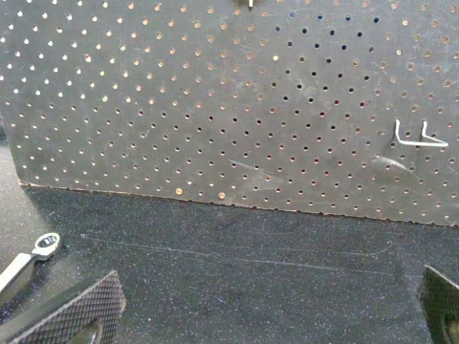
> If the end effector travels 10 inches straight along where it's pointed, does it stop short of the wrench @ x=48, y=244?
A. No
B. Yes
A.
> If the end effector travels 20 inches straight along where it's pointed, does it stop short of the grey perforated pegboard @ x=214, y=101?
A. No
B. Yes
A.
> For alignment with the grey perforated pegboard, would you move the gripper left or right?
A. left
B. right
A.
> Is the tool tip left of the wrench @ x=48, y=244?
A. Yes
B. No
B.
